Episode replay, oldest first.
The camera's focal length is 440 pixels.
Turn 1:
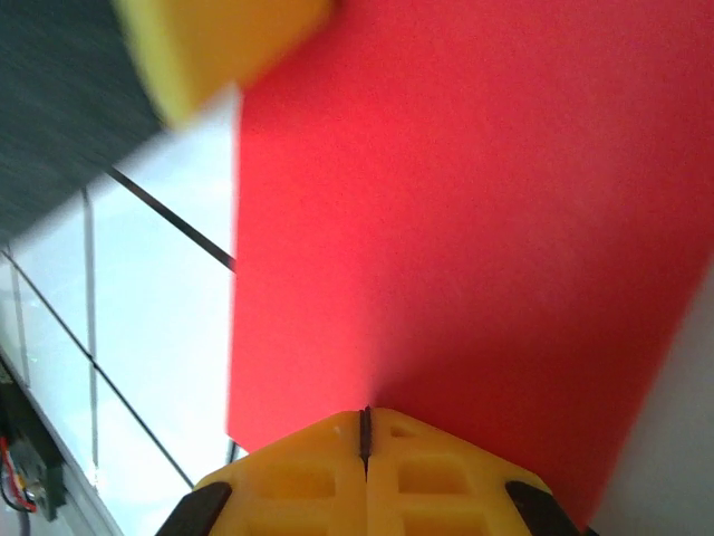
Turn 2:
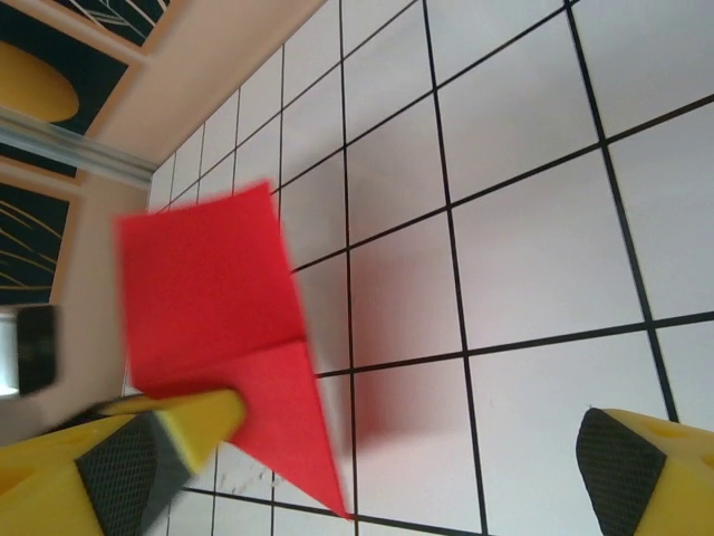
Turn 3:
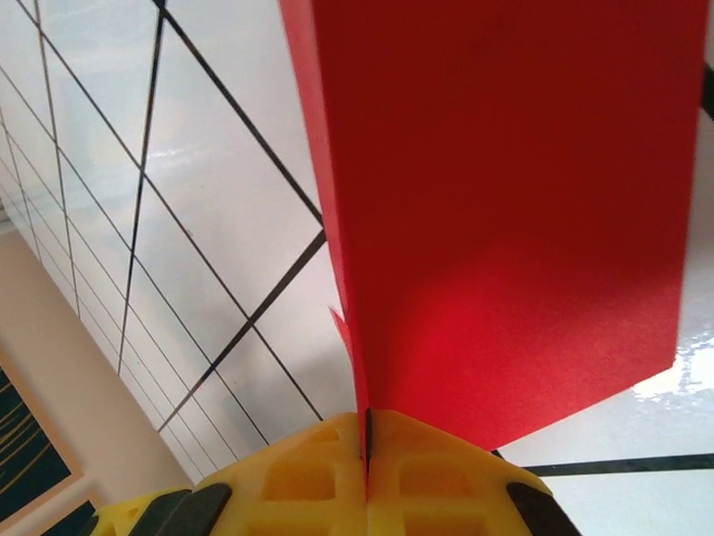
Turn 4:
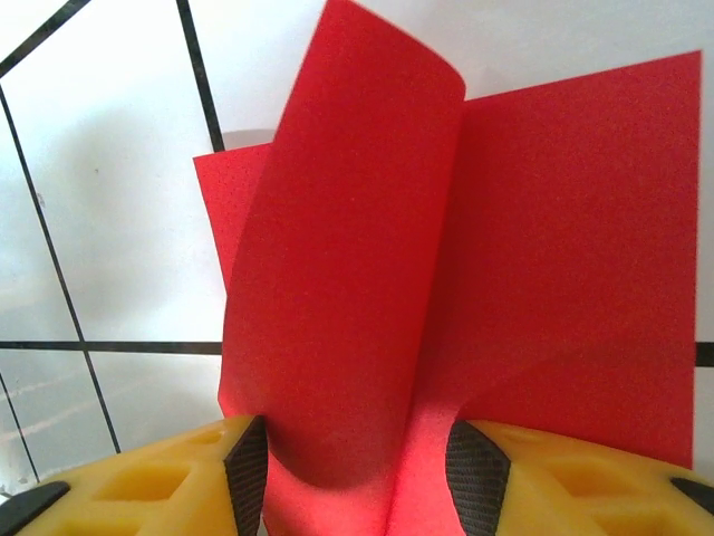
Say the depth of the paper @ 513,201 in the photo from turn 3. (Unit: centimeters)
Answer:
9.2 centimetres
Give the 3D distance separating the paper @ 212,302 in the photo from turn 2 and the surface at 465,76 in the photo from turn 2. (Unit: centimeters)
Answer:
23.5 centimetres
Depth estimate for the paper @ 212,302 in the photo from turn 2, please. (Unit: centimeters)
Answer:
23.6 centimetres
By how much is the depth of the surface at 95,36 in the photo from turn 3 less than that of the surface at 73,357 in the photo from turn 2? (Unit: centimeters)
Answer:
47.5 centimetres
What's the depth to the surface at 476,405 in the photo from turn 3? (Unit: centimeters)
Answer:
12.6 centimetres
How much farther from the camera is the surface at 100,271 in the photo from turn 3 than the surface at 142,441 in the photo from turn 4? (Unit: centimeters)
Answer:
25.6 centimetres
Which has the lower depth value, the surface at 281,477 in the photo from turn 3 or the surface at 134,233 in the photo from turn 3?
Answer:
The surface at 281,477 in the photo from turn 3
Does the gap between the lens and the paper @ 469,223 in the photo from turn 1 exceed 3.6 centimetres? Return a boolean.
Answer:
True
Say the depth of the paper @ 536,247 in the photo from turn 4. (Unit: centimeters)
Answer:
6.9 centimetres
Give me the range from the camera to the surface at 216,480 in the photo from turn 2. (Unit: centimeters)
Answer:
43.9 centimetres
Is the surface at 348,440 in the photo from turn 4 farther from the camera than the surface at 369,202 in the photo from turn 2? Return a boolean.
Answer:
False
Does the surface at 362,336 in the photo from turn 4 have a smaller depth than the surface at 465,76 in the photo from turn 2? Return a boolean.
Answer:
True
